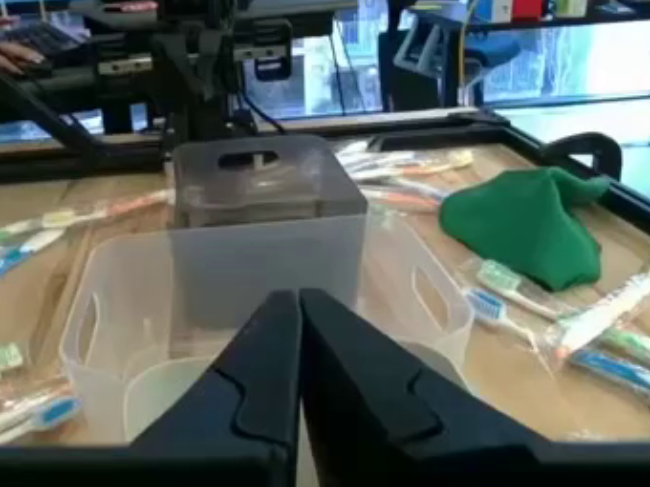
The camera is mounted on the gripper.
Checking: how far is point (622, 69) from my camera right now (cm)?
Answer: In camera coordinates, point (622, 69) has a depth of 408.6 cm.
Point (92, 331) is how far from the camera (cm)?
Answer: From where the picture was taken, point (92, 331) is about 32.8 cm away.
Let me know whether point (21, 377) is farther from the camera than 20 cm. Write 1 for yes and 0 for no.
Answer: 1
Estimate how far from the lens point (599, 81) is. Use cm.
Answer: Point (599, 81) appears at a camera distance of 406.7 cm.
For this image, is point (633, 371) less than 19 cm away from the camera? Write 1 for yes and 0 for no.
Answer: 0
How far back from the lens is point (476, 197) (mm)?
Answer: From where the picture was taken, point (476, 197) is about 580 mm away.
